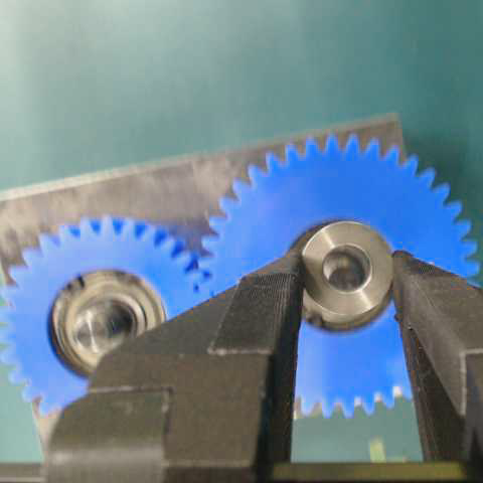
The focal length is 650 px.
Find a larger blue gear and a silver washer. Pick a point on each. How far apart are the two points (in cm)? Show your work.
Larger blue gear: at (334, 183), depth ≈ 19.2 cm
Silver washer: at (106, 307), depth ≈ 18.6 cm
Gap across the image ≈ 7.4 cm
Depth gap = 19.2 − 18.6 = 0.6 cm
Straight-line distance = √(gap across the image² + depth gap²) = √(7.4² + 0.6²) = 7.4 cm
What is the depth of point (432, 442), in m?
0.122
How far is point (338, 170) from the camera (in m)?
0.192
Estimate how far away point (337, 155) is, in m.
0.192
